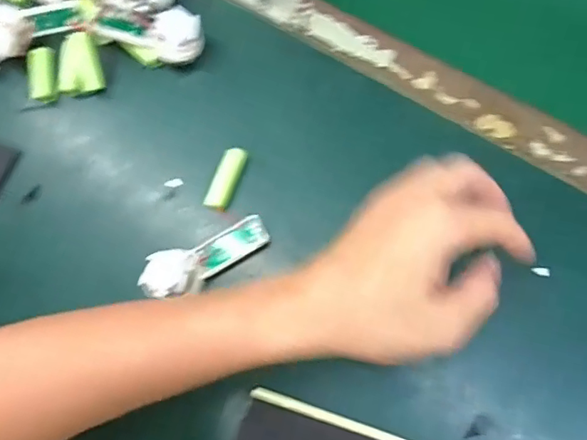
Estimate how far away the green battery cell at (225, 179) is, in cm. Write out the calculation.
Endpoints: (238, 147), (213, 209)
Physical span ≈ 5.3 cm
Span in the image = √((238 − 213)² + (209 − 147)²) = 67 px
Focal length ≈ 530 px
Distance = focal length × physical span ÷ span in the image = 530 × 5.3 ÷ 67 = 41.9 cm
